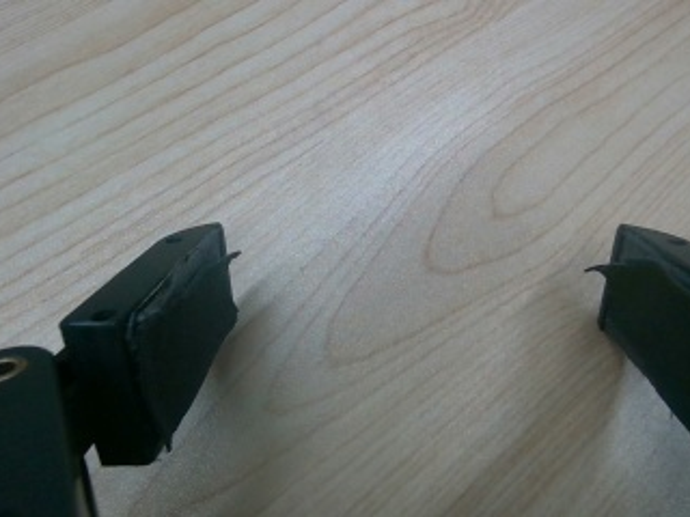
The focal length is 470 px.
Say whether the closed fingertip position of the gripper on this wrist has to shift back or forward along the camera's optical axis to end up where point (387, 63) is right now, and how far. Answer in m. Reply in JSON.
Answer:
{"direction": "forward", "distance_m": 0.025}

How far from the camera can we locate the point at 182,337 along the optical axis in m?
0.076

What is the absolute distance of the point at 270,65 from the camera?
5.41 inches

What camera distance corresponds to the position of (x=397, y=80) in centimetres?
13.3

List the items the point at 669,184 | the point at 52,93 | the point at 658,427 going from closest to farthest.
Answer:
the point at 658,427
the point at 669,184
the point at 52,93

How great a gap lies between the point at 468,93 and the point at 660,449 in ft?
0.325

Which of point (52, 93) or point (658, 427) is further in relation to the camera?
point (52, 93)

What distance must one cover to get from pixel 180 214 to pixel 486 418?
0.282 ft

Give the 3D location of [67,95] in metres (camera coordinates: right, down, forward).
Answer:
(-0.077, -0.045, 0.136)

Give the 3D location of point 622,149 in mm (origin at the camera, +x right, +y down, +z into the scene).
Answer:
(75, -29, 120)

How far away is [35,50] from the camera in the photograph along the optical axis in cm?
14.4

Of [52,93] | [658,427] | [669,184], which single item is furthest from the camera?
[52,93]

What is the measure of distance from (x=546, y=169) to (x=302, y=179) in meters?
0.063

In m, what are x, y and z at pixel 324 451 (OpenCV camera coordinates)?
(-0.004, 0.039, 0.095)

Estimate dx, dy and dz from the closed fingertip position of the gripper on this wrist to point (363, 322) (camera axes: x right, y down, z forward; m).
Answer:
(-0.015, 0.012, -0.006)

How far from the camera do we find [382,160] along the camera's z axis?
0.401 ft

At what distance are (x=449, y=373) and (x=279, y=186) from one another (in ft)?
0.203

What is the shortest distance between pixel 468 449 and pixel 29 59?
0.159 m

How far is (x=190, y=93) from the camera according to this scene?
135 millimetres

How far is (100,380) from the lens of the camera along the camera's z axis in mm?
65

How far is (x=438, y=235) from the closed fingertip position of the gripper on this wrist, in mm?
9

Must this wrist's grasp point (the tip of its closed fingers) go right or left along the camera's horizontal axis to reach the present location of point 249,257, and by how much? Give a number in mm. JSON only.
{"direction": "left", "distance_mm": 41}

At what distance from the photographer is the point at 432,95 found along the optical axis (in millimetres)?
130

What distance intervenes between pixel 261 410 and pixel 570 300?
0.238 feet

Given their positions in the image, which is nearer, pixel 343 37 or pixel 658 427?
pixel 658 427

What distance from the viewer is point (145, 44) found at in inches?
5.64

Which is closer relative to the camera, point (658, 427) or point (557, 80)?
point (658, 427)
